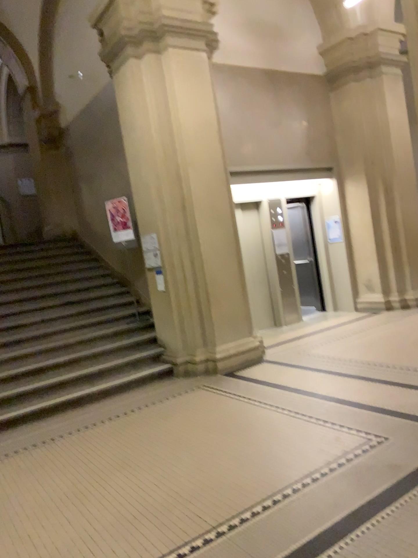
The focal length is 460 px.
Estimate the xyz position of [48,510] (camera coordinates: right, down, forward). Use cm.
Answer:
(-103, 152, 296)

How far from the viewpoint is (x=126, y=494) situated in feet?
9.83

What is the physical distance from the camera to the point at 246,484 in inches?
114

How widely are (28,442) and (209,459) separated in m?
1.91

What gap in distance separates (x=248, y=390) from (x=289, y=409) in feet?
2.61

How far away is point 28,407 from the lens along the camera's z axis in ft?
15.6

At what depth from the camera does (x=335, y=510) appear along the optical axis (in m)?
2.48

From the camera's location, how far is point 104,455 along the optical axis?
3.68m

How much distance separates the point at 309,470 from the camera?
2.93m

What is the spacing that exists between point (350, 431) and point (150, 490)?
1.51 meters

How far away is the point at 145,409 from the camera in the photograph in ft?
15.2

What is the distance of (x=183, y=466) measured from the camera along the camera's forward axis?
10.7 feet

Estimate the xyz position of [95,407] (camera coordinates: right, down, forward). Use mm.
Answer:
(-1188, 1425, 4895)

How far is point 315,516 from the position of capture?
2453 mm

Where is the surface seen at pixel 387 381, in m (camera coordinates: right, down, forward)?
(1.71, 1.04, 4.41)
